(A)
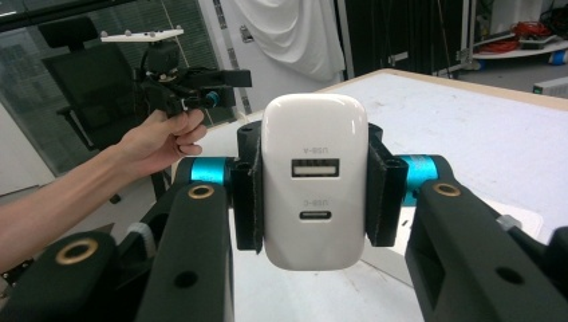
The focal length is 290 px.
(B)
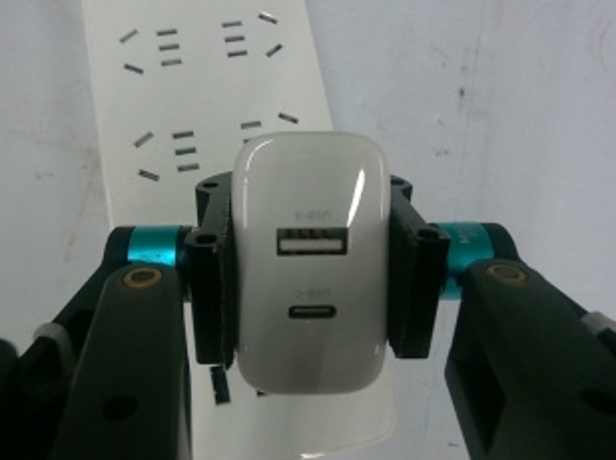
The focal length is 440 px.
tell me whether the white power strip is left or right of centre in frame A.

right

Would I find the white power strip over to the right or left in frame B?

left

